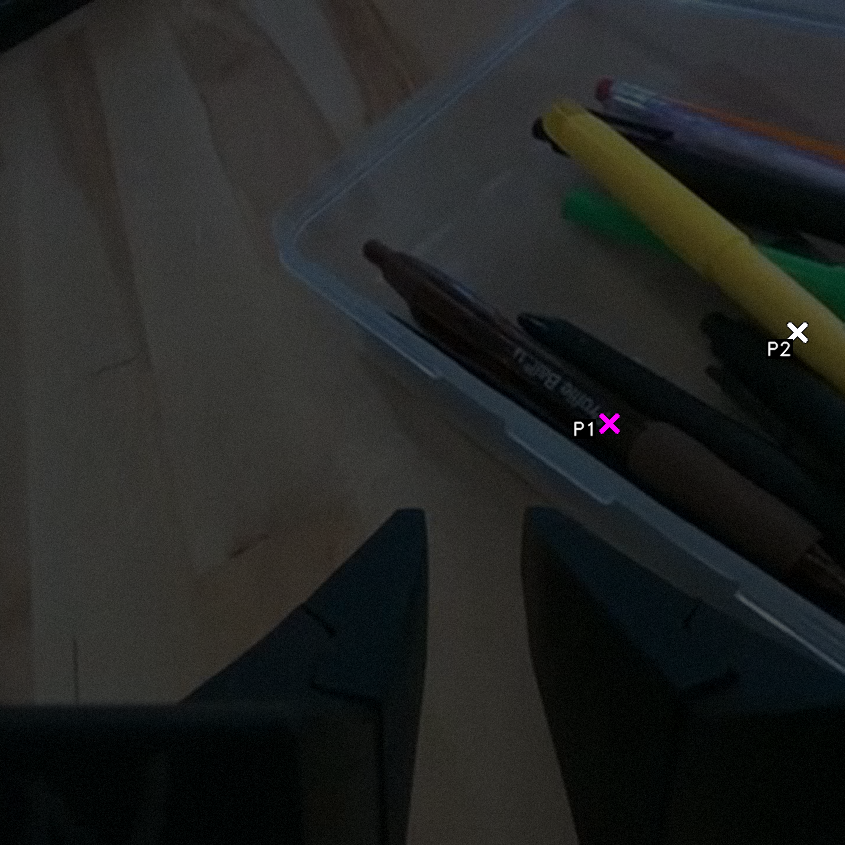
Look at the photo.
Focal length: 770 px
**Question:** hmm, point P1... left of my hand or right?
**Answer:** Right.

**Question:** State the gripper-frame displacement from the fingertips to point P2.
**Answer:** 0.055 meters to the right, 0.024 meters up and 0.034 meters forward.

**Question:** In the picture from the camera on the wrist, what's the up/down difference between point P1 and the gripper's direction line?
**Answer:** 0.004 meters up.

